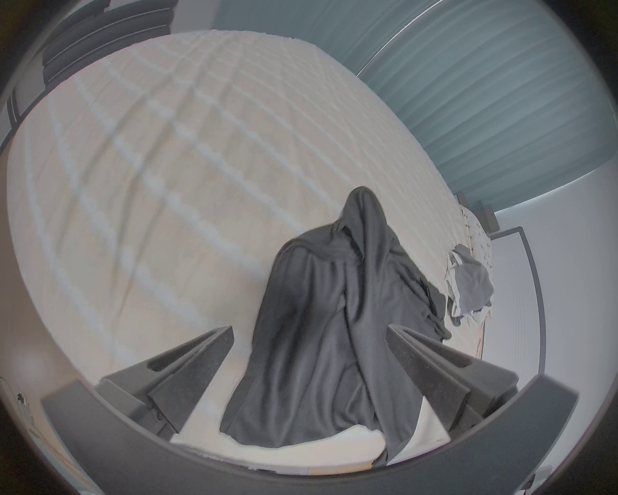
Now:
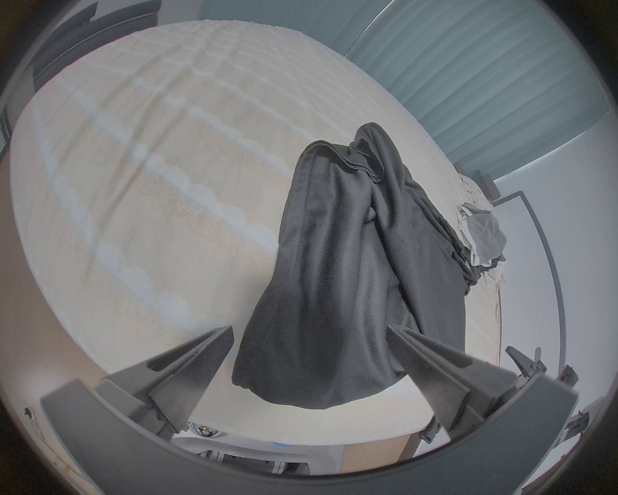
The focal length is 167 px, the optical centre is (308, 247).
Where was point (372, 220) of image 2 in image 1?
[341, 310]
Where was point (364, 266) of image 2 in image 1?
[323, 354]
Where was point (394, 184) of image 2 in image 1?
[370, 270]
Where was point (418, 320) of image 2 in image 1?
[370, 388]
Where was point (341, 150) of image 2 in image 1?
[322, 237]
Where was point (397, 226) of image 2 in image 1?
[361, 318]
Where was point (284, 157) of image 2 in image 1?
[261, 256]
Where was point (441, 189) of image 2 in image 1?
[434, 237]
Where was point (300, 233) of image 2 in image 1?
[268, 339]
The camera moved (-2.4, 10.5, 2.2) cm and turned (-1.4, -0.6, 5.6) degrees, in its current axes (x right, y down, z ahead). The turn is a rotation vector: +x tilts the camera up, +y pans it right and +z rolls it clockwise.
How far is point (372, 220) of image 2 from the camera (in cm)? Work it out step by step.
In image 1: (341, 310)
Lens distortion: small
Corrected for the turn = (341, 310) rotated by (1.4, 0.6, -5.6) degrees = (348, 302)
Parallax in y = 302 - 220 = 82 px
Pixels from centre = 302 - 247 = 55 px
Depth = (focal length * move down - pixels from centre * move ahead) / parallax = (167 * 10.5 - 55 * 2.2) / 82 = (1753.5 - 121) / 82 = 1632.5 / 82 = 19.9 cm
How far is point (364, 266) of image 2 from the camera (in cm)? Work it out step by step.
In image 1: (323, 354)
Lens distortion: too large to triangulate
Depth by eye ≈ 16.5 cm
